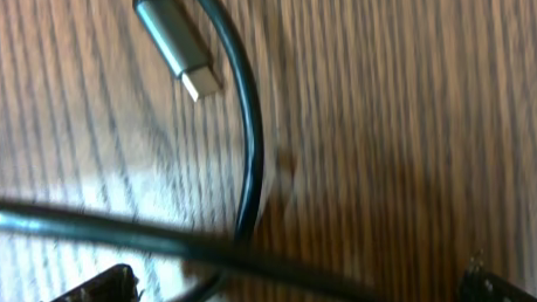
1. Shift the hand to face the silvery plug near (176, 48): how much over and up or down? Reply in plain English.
Shift 3.2 cm to the left and 5.3 cm up.
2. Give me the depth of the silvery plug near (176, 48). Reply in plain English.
Around 10.0 cm.
